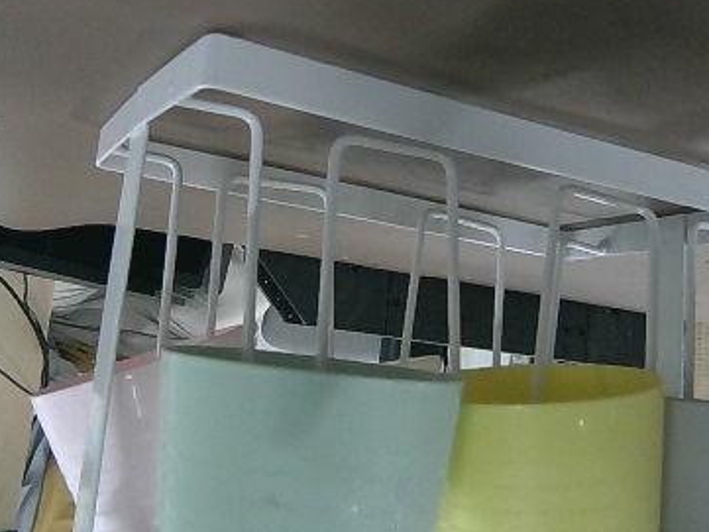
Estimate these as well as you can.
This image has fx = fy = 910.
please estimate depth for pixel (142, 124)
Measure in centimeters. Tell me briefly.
Around 27.2 centimetres.
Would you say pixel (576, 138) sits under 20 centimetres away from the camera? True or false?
False
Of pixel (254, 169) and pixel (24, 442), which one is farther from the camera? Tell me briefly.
Pixel (24, 442), I'd say.
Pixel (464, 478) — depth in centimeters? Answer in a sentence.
The depth is 24.8 centimetres.
